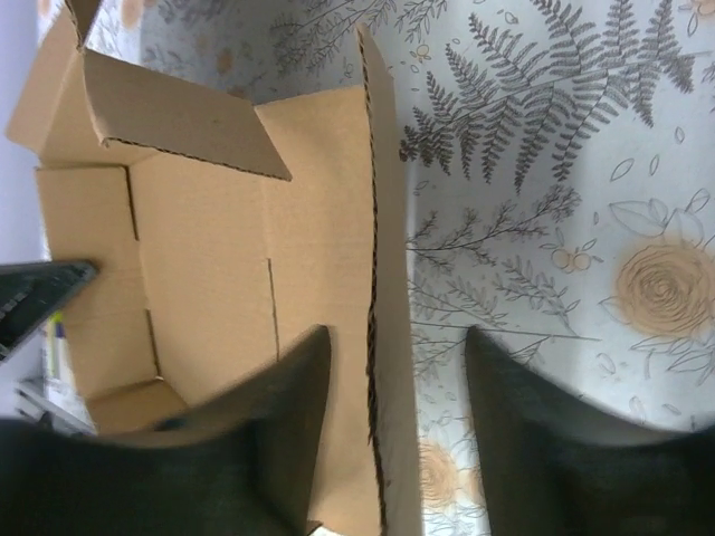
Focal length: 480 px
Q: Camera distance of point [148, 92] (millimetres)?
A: Somewhere near 162 millimetres.
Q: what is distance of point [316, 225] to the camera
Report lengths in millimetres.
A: About 177 millimetres.
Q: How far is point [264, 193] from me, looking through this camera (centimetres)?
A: 20.1 centimetres.
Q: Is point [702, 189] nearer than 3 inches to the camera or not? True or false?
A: False.
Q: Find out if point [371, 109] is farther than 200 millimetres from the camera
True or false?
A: False.
